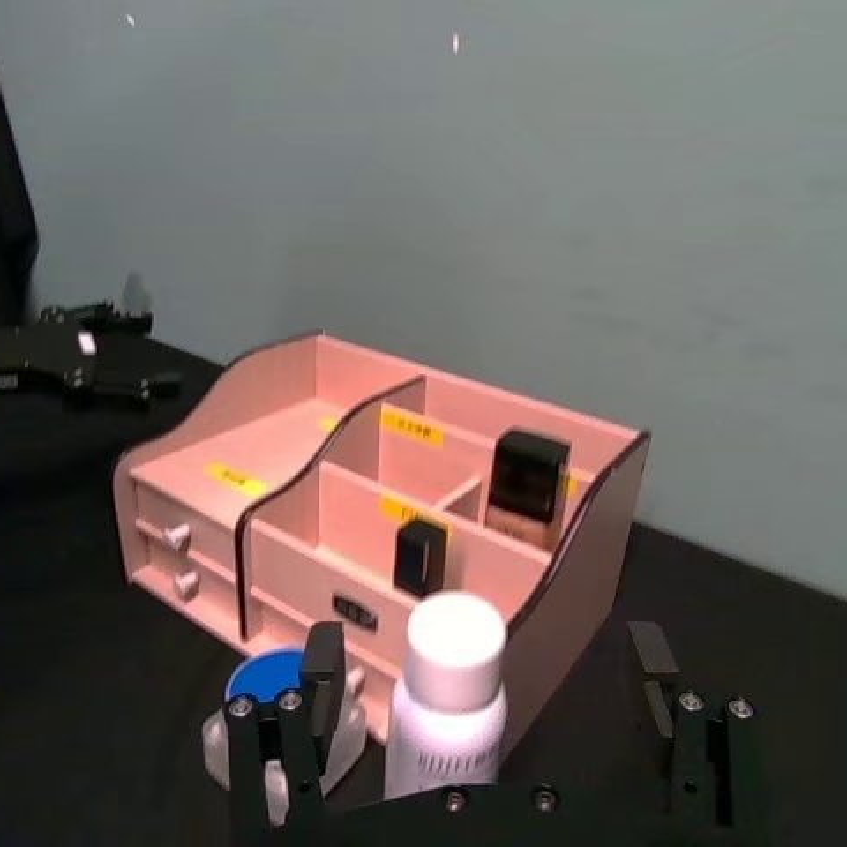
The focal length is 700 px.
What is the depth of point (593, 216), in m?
0.55
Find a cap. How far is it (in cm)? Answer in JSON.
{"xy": [454, 630], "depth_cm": 24.2}
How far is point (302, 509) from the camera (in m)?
0.42
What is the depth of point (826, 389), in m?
0.50
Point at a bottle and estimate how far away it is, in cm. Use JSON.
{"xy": [447, 704], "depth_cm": 23.6}
